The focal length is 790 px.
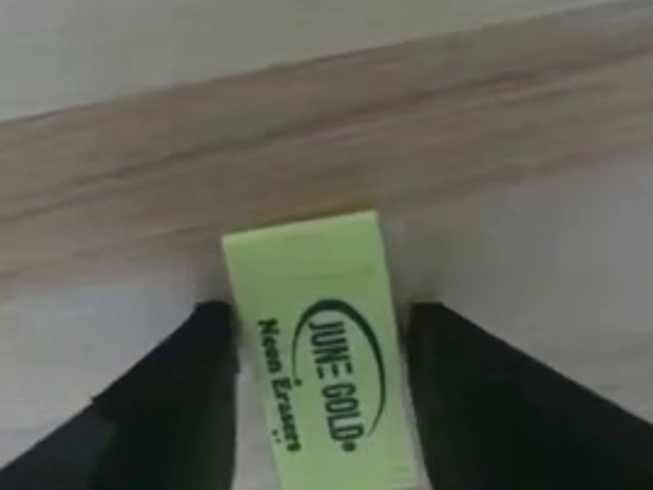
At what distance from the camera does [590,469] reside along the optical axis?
0.07 metres

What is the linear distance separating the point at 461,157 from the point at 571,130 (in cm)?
1.3

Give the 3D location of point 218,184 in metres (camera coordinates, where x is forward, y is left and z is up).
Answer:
(0.095, 0.013, 0.007)

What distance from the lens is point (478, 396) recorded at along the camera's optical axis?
83mm

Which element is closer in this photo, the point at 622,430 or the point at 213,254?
the point at 622,430

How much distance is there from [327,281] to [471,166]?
2.2 centimetres

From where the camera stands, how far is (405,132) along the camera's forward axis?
9.4 centimetres

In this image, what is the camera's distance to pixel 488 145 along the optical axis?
0.10 m

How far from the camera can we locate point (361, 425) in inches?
4.20

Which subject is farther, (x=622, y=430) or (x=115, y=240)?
(x=115, y=240)

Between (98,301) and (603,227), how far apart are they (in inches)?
2.56

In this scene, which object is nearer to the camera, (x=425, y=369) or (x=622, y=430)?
(x=622, y=430)

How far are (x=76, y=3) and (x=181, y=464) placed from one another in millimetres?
50

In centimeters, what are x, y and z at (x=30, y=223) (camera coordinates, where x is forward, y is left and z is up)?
(9.6, 3.7, 0.3)

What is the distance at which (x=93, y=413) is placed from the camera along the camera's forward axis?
0.240 feet

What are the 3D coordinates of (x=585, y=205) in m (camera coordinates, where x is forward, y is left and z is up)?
(0.100, -0.032, 0.005)

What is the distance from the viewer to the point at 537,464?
2.81 inches

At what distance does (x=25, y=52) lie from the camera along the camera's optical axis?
8.6 centimetres

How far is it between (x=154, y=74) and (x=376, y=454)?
0.06m

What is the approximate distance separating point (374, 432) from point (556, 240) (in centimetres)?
3.5

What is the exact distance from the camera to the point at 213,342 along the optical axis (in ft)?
0.30
